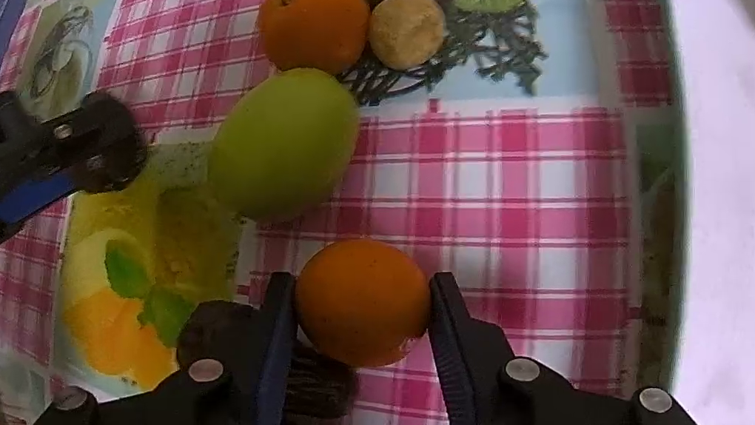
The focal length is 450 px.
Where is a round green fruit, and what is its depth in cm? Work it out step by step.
Pixel: (281, 142)
Edges: (243, 216), (327, 74)
Apparent span = sqrt((327 - 243)^2 + (216 - 74)^2) = 165 px
True span ≈ 4.8 cm
Depth = focal length * true span / apparent span = 450 * 4.8 / 165 = 13.1 cm
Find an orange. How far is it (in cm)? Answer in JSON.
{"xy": [363, 302], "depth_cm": 10.2}
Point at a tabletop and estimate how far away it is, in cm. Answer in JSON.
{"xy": [508, 179], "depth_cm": 13.1}
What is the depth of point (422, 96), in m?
0.15
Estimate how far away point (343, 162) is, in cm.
13.3
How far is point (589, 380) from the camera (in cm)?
10.6
